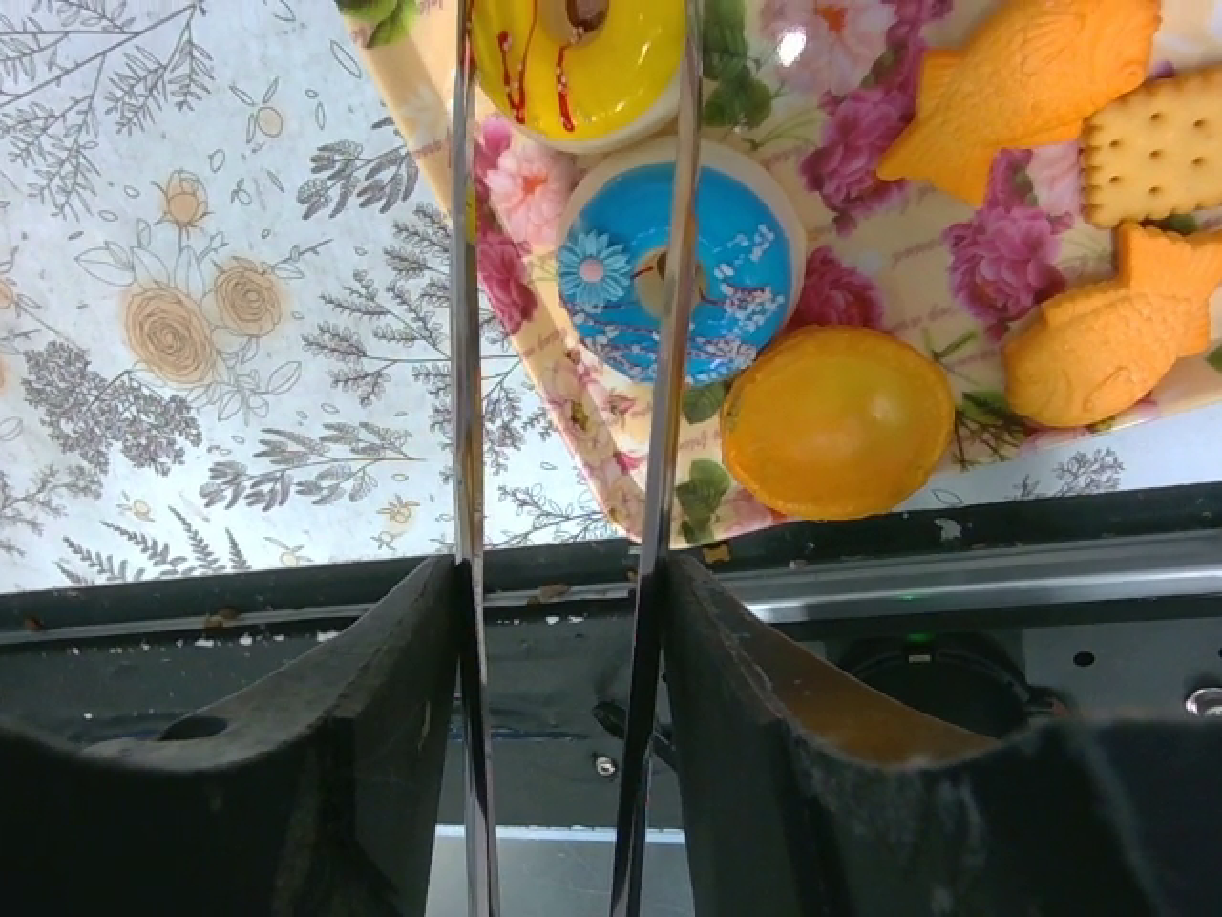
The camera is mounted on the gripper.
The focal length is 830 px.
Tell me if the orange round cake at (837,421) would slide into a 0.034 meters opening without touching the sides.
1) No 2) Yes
1
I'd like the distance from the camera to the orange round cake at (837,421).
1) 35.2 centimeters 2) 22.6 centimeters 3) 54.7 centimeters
2
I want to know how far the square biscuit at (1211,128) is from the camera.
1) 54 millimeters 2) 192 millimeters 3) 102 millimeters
2
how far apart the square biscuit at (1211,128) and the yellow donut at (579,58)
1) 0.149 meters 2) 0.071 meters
1
